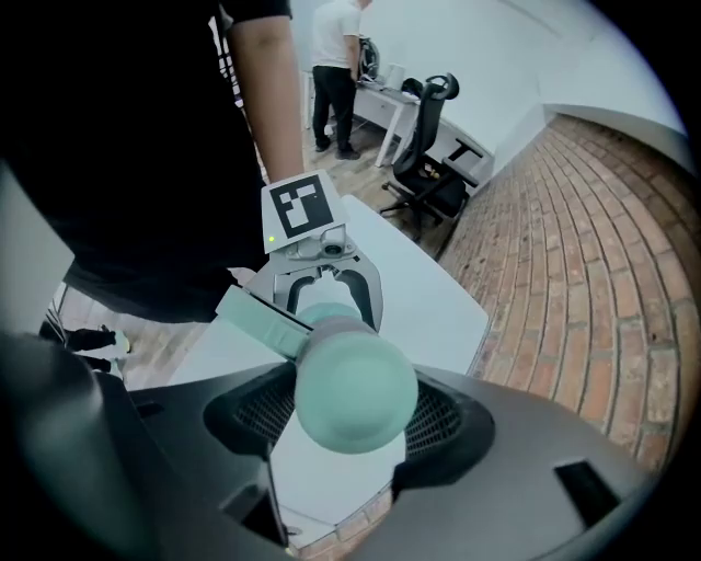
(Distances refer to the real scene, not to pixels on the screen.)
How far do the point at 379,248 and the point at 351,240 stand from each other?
25.1 centimetres

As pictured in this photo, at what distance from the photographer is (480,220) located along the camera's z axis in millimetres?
958

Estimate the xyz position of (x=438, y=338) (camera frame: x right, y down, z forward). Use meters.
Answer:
(0.238, 0.138, 0.381)

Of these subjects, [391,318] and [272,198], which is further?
[391,318]

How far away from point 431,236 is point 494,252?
2.671ft

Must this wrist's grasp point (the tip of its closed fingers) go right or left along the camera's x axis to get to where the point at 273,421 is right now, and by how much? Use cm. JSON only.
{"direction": "left", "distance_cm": 2.9}

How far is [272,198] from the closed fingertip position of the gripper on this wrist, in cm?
15.4

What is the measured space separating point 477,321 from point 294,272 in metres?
0.52

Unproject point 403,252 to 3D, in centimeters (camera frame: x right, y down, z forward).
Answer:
(15.6, -8.6, 43.1)

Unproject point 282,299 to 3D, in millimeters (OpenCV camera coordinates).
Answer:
(-74, 18, 183)

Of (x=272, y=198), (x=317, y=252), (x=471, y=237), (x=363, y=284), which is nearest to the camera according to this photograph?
(x=272, y=198)

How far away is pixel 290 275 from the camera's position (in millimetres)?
185

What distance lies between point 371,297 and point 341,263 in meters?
0.06

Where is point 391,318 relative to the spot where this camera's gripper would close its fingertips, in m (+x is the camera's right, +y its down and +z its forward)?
(0.115, 0.028, 0.273)

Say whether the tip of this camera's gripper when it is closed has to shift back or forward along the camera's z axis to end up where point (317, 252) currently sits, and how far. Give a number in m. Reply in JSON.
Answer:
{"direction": "forward", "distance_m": 0.072}

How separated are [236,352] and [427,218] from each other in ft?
5.54

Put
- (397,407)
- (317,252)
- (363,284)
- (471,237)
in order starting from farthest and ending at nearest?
1. (471,237)
2. (363,284)
3. (317,252)
4. (397,407)

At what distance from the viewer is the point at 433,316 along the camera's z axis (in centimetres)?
39.5

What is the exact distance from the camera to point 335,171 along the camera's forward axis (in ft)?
4.80

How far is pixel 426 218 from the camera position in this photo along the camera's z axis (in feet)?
4.64

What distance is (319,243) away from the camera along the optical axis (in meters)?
0.18

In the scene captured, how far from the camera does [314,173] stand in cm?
14.6

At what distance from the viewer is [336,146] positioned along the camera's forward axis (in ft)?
5.20

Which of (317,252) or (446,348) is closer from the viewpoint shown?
(317,252)

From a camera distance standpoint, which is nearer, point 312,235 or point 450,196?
point 312,235

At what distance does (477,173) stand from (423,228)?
105.0cm

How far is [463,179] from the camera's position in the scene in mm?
690
